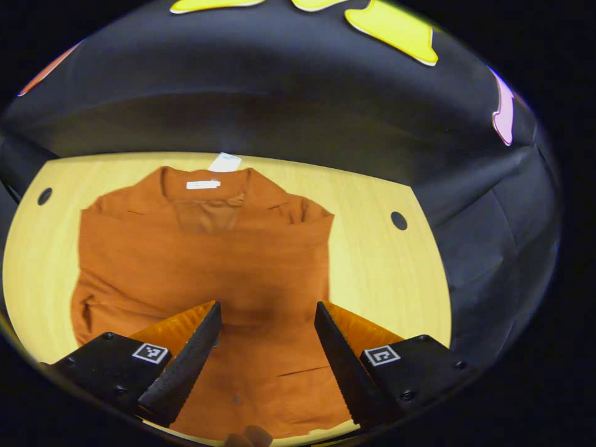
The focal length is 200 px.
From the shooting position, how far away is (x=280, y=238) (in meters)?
0.326

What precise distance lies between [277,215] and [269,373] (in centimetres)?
29.1

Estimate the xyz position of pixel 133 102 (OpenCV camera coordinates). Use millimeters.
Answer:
(-261, -237, 180)

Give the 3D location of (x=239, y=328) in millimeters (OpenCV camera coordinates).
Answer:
(-78, 168, 236)

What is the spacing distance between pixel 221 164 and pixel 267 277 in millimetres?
255

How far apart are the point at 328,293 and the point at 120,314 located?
334mm

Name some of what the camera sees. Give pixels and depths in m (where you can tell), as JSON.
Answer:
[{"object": "white neck label", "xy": [202, 184], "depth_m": 0.300}, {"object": "wooden table", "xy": [375, 273], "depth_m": 0.371}, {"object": "rust-orange garment", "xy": [200, 267], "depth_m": 0.268}, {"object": "white tag", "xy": [224, 162]}]

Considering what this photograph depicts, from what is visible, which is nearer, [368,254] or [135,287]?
[135,287]

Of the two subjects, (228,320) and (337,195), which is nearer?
(228,320)

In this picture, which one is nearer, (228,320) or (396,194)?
(228,320)

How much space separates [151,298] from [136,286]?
0.116 feet

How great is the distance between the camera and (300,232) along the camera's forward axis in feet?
1.110

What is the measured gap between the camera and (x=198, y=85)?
0.634 feet

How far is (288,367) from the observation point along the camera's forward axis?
8.71 inches

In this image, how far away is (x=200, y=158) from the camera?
341 millimetres

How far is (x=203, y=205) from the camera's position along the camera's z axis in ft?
0.975

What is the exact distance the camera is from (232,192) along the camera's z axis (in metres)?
0.313

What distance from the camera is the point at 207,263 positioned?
0.275 metres
